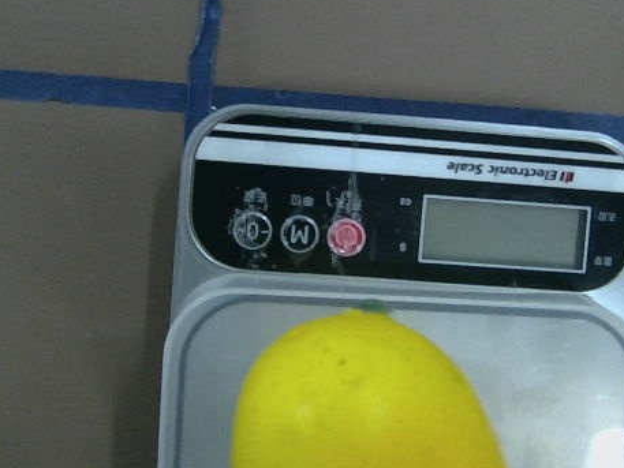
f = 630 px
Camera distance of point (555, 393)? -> 18.8 cm
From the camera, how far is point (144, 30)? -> 21.1 cm
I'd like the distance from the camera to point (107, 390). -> 22.0 cm
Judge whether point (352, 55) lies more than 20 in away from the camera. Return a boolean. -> False
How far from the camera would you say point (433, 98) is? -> 21.5 cm
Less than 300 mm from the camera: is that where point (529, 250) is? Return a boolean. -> True
